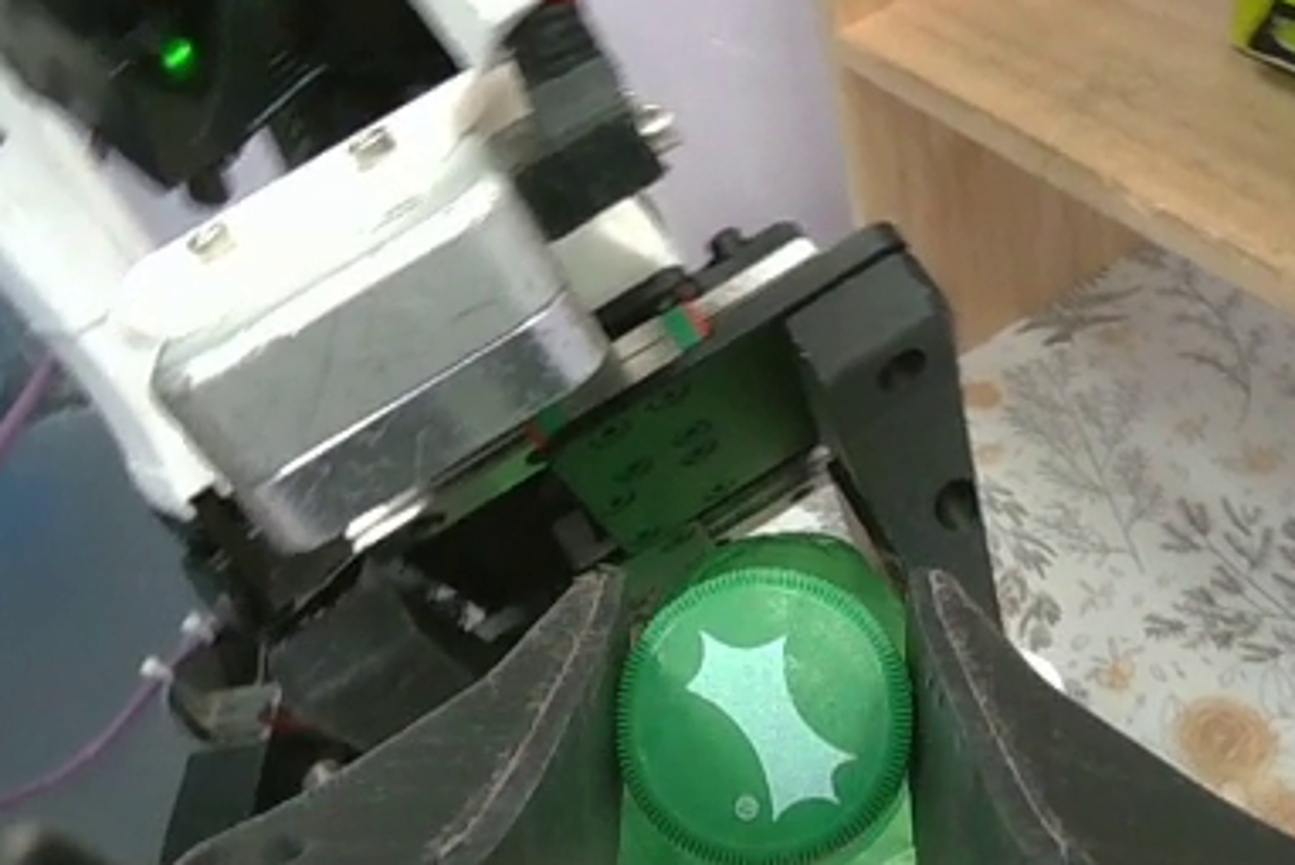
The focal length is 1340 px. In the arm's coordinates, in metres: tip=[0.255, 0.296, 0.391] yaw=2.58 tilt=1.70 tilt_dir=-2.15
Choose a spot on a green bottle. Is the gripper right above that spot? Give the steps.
Green bottle: pixel (764, 697)
Spot straight below the gripper: below the image
Gap right in the image ≈ 0.002 m
Gap up in the image ≈ -0.020 m, after correcting for the viewing angle (in raw pixels, the point is above the landing spot)
Image right, in the arm's axes = (cos(yaw), sin(yaw)) = (cos(2.58), sin(2.58)) = (-0.846, 0.533)
Image up, in the arm's axes = (-sin(yaw), cos(yaw)) = (-0.533, -0.846)
Move = gap right · image right + gap up · image up = 0.002 · (-0.846, 0.533) + (-0.020) · (-0.533, -0.846) = (0.009, 0.018) m
Goal = tip + move = (0.255, 0.296) + (0.009, 0.018) = (0.264, 0.314) m
Length of the move = √(0.009² + 0.018²) = 0.02012 m
Lined up (within 0.02 m)? 0.02012 ≥ 0.02, so no
